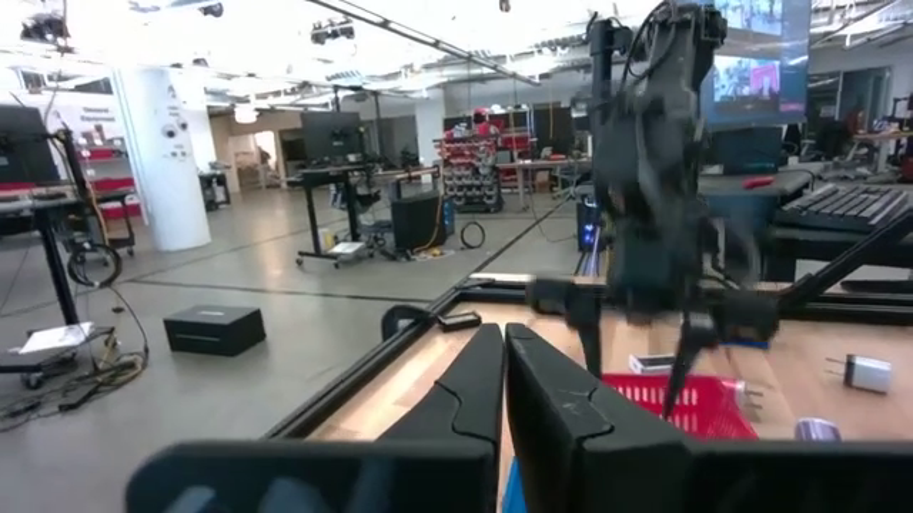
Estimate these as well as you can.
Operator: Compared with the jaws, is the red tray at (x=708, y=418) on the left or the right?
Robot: Confirmed: right.
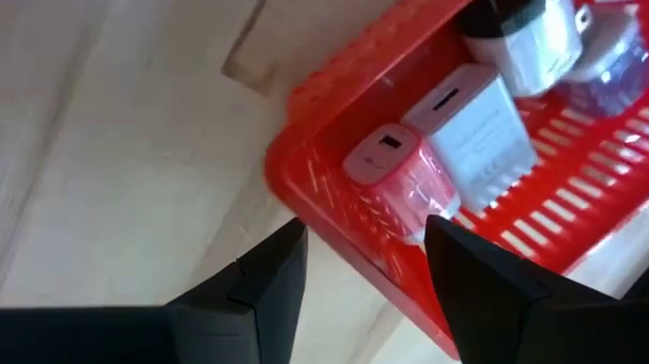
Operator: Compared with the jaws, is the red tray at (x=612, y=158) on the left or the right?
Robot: Confirmed: right.
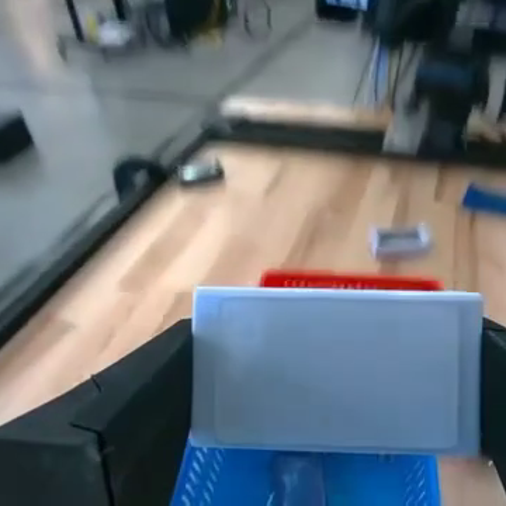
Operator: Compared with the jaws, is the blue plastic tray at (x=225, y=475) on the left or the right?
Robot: Confirmed: left.
